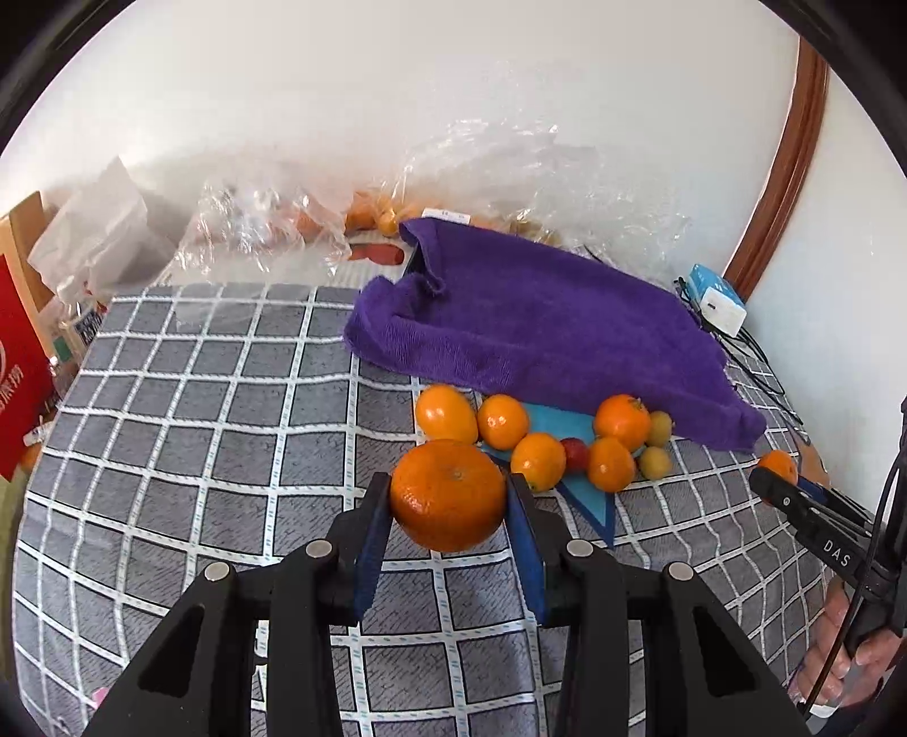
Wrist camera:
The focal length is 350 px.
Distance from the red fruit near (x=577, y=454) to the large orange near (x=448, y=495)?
5.1 inches

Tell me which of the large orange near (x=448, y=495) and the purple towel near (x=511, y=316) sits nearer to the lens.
The large orange

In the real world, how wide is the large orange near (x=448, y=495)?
1.4 inches

